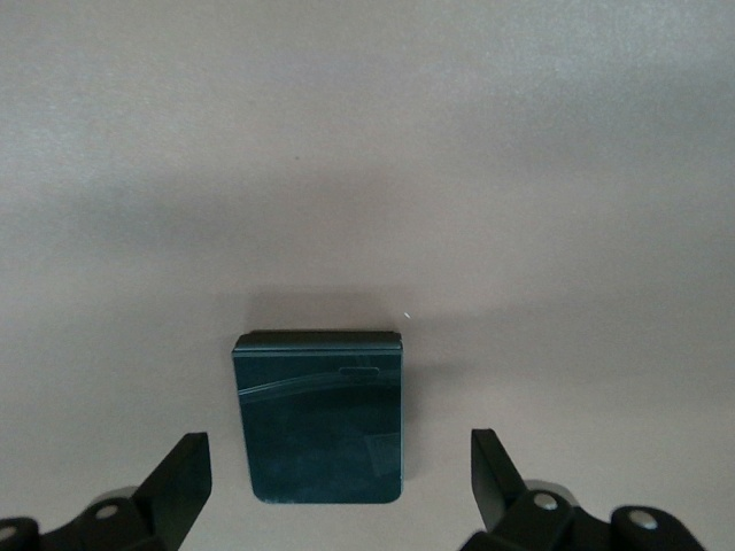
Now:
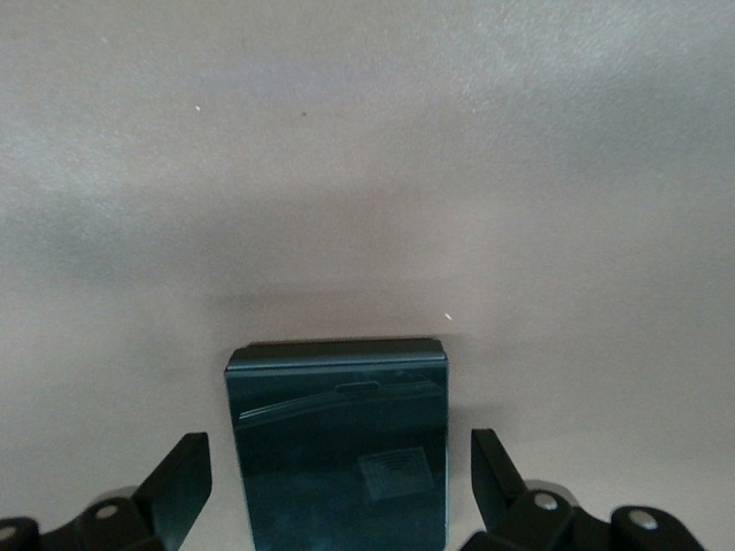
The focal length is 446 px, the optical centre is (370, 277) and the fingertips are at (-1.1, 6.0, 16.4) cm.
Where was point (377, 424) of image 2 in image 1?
[350, 398]
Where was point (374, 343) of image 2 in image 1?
[349, 334]
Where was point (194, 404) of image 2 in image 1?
[208, 377]
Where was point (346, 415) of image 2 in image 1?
[328, 392]
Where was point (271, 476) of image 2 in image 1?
[268, 441]
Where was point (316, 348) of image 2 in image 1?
[304, 337]
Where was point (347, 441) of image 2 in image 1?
[327, 411]
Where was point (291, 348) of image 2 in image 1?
[285, 336]
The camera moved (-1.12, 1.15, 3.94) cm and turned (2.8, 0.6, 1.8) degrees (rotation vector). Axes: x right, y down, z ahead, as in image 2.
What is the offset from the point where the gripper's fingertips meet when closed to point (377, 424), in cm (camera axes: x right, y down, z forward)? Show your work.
In image 1: (350, 398)
Lens distortion: small
Corrected for the turn = (350, 398) rotated by (-2.8, -0.6, -1.8) degrees = (349, 422)
Disparity in x = 349 − 377 = -28 px
Pixels from centre = 349 − 370 = -21 px
Depth = (focal length × move right − pixels from centre × move ahead) / disparity = (446 × (-1.12) − (-21) × 3.94) / (-28) = (-499.52 − (-82.74)) / (-28) = -416.78 / (-28) = 14.9 cm
Right of the camera = (x − centre x) × depth / focal length = (377 − 370) × 14.9 / 446 = 0.2 cm
Down from the camera = (y − centre y) × depth / focal length = (424 − 277) × 14.9 / 446 = 4.9 cm
Offset = (right, down, depth) − fingertips = (0.2, 4.9, 14.9) − (-1.1, 6.0, 16.4) = (1.3, -1.1, -1.5) cm
Would closing now pinch that exact spot? maybe
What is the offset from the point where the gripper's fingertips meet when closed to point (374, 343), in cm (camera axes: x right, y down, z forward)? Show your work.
In image 1: (349, 334)
Lens distortion: small
Corrected for the turn = (349, 334) rotated by (-2.8, -0.6, -1.8) degrees = (346, 357)
Disparity in x = 346 − 374 = -28 px
Pixels from centre = 346 − 370 = -24 px
Depth = (focal length × move right − pixels from centre × move ahead) / disparity = (446 × (-1.12) − (-24) × 3.94) / (-28) = (-499.52 − (-94.56)) / (-28) = -404.96 / (-28) = 14.5 cm
Right of the camera = (x − centre x) × depth / focal length = (374 − 370) × 14.5 / 446 = 0.1 cm
Down from the camera = (y − centre y) × depth / focal length = (343 − 277) × 14.5 / 446 = 2.1 cm
Offset = (right, down, depth) − fingertips = (0.1, 2.1, 14.5) − (-1.1, 6.0, 16.4) = (1.2, -3.9, -1.9) cm
Would closing now pinch that exact spot? no
